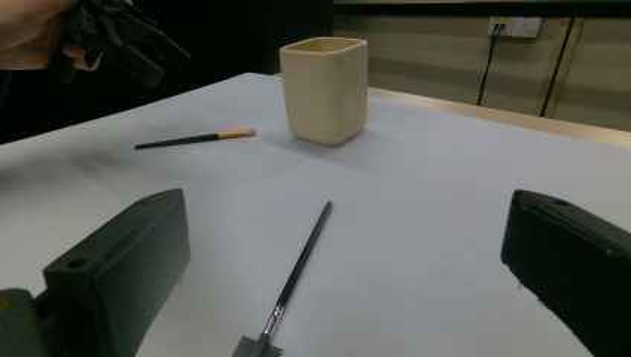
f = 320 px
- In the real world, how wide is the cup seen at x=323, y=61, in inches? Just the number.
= 3.8
